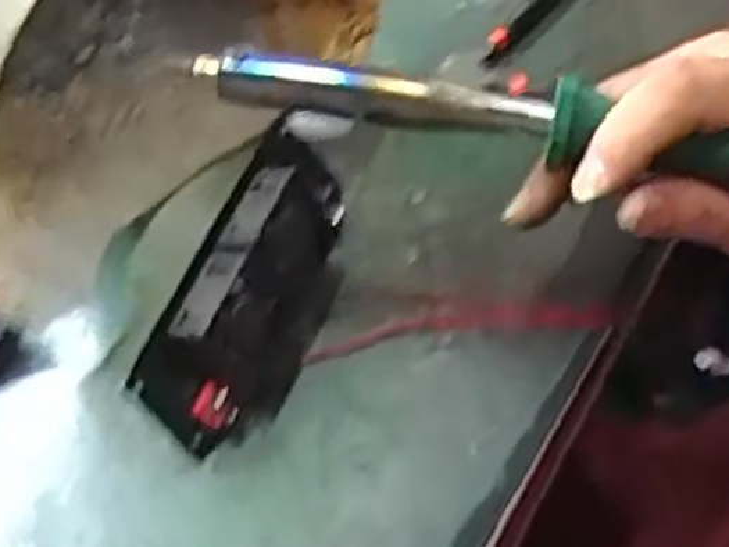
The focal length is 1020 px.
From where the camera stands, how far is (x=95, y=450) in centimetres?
40.9

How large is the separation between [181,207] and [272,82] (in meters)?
0.129

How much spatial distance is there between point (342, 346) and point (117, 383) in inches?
3.83

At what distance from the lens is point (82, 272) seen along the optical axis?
0.433m

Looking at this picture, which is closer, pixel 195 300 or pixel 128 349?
pixel 195 300

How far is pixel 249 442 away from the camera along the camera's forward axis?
0.408m

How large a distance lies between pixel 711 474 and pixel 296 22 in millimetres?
307

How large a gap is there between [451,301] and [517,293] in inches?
1.12

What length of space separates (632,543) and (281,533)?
0.215 meters

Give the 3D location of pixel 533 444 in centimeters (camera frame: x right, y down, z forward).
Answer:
(6.6, 6.7, 39.6)

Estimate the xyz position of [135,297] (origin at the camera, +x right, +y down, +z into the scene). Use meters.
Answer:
(-0.103, 0.011, 0.456)

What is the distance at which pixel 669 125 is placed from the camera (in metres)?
0.331

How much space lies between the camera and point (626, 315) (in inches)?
16.82

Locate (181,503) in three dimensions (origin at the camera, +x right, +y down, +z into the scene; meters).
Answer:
(-0.071, 0.089, 0.394)

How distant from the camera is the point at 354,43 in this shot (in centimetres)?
47.7

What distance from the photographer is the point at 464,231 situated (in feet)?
1.491

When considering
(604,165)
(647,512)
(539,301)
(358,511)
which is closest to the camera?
(604,165)

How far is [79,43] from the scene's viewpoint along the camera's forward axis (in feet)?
1.654

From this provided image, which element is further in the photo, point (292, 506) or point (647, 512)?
point (647, 512)

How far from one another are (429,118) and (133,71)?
0.196 m

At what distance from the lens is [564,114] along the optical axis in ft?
1.143

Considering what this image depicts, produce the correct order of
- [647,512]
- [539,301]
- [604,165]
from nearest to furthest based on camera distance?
1. [604,165]
2. [539,301]
3. [647,512]

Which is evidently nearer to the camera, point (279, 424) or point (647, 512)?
point (279, 424)
